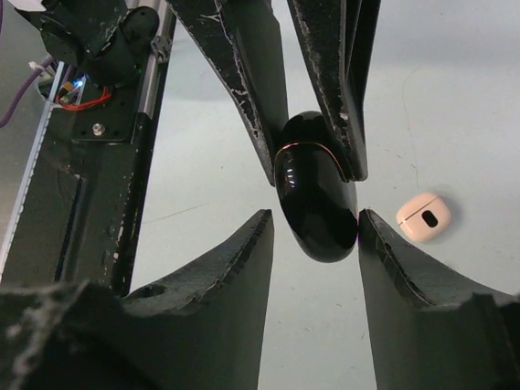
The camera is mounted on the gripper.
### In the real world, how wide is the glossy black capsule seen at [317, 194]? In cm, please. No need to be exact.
2 centimetres.

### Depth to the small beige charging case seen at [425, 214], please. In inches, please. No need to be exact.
16 inches.

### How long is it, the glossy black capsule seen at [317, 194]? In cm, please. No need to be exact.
5 centimetres.

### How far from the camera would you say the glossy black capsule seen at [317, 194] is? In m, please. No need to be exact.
0.13 metres.

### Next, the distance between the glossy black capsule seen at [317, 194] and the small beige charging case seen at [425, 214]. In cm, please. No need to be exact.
31 centimetres.

